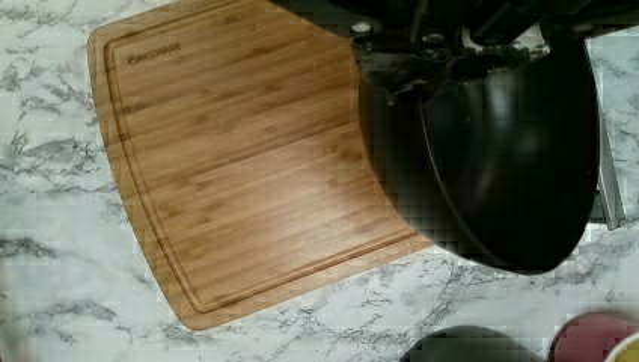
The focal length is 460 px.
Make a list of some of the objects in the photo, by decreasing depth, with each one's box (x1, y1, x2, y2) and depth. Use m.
1. wooden cutting board: [87, 0, 430, 329], 0.432 m
2. dark red bowl: [549, 314, 639, 362], 0.431 m

